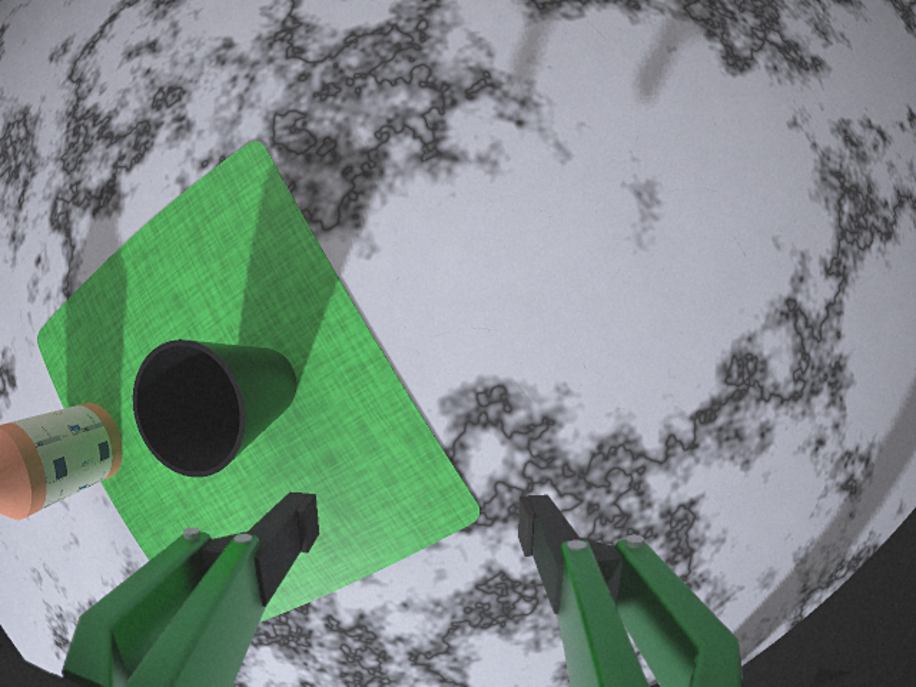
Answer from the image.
With respect to the TCP, which is closer, the bottle or the cup? Answer in a sentence.
Answer:
In the comparison of the bottle and the cup, the gripper's nearest is the cup.
Straight-line distance, gripper fingertips to the spot at pixel (863, 468)? Answer in a sentence.
Answer:
The gap from the gripper tips to the spot at pixel (863, 468) is around 438 mm.
Should the end effector go left or right so it's aligned with the spot at pixel (683, 282)? Answer in a sentence.
Answer:
In this image, the spot at pixel (683, 282) sits on the gripper's right.
